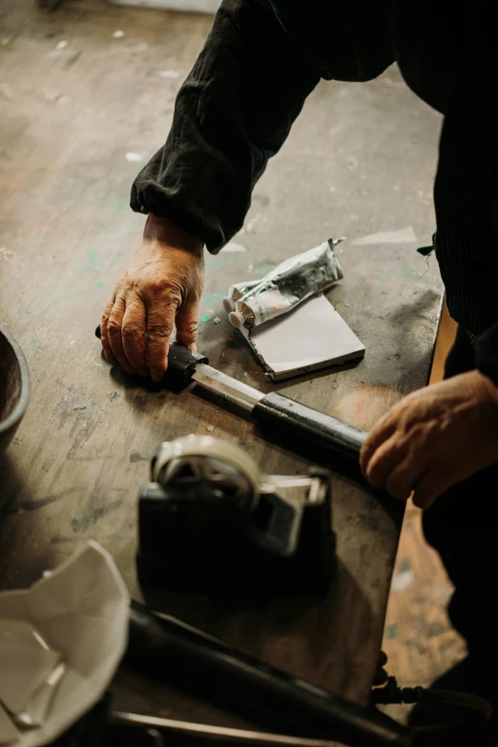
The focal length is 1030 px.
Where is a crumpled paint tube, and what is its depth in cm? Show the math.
Location: (288, 285)
Edges: (231, 322), (342, 239)
Apparent span = sqrt((342 - 231)^2 + (322 - 239)^2) = 139 px
True span: about 12.7 cm
Depth = focal length * true span / apparent span = 1030 * 12.7 / 139 = 94.1 cm
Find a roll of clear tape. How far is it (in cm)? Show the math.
Location: (209, 467)
Edges: (156, 452), (261, 483)
Apparent span = sqrt((261 - 156)^2 + (483 - 452)^2) = 109 px
True span: about 7.4 cm
Depth = focal length * true span / apparent span = 1030 * 7.4 / 109 = 69.9 cm
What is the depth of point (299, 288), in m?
0.939
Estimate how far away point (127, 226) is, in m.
1.031
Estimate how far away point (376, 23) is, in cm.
82.0
